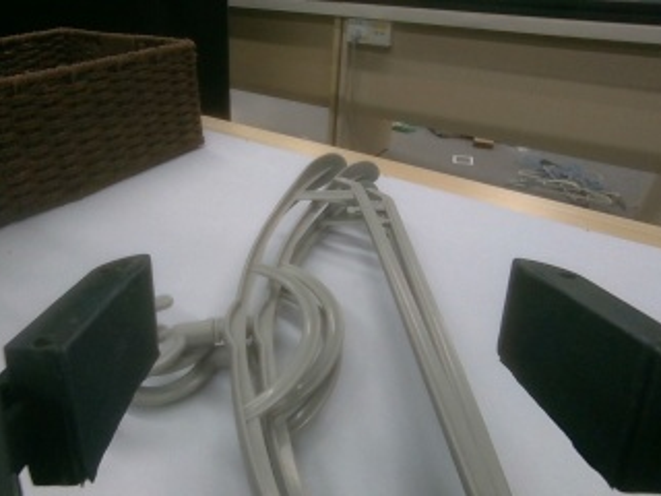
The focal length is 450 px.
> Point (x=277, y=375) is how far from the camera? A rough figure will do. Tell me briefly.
Estimated at 10 in.
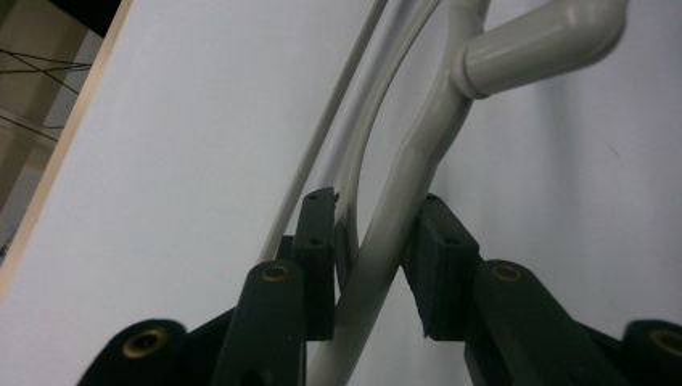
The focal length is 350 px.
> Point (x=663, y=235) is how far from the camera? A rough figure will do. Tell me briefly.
Estimated at 5 in.
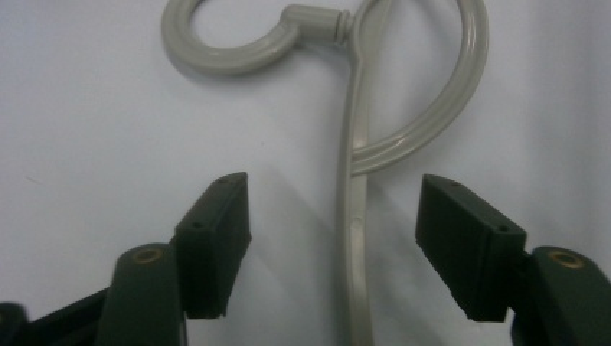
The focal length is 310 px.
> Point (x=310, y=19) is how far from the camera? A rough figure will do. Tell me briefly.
Estimated at 5 in.
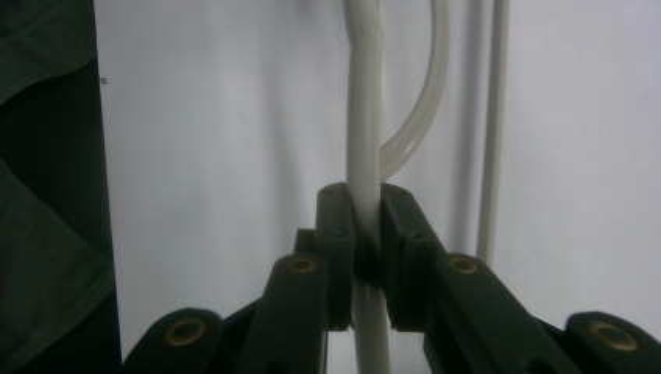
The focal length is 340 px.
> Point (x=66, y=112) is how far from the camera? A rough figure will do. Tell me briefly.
Estimated at 9 in.
